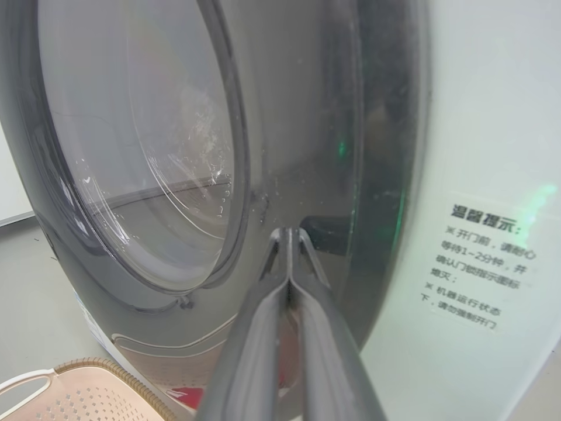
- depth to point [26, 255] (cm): 72.8
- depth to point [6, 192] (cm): 91.9
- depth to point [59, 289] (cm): 64.1
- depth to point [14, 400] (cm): 34.7
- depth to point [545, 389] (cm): 57.3
